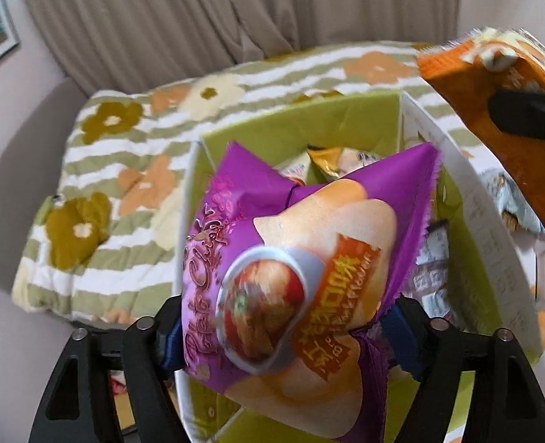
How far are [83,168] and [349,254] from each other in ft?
3.31

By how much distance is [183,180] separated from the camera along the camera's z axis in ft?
2.32

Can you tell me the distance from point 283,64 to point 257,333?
1173mm

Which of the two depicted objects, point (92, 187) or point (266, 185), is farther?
point (92, 187)

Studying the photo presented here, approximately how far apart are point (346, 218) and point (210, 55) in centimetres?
131.3

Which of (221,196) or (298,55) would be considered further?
(298,55)

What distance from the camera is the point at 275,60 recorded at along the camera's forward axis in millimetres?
1003

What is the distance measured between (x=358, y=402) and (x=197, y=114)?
1.01 metres

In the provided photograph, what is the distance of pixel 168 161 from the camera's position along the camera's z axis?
0.77 meters

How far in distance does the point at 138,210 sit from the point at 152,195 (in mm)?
65

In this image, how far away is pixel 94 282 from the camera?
1.897ft

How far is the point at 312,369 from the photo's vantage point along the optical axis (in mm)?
73

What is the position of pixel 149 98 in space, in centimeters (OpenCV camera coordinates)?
(-60.1, -57.4, 98.0)

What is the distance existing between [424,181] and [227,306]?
77 mm

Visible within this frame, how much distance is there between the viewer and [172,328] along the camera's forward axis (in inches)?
3.04

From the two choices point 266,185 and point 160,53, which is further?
point 160,53

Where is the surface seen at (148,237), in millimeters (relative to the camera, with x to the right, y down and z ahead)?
(-339, 46, 618)

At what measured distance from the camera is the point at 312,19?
878 millimetres

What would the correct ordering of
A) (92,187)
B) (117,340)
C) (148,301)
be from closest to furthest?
(117,340) → (148,301) → (92,187)

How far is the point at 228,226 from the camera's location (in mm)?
85

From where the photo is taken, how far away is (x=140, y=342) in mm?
67

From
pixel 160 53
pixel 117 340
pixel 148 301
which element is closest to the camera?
pixel 117 340

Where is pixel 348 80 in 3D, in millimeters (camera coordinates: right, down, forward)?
(288, -550, 827)
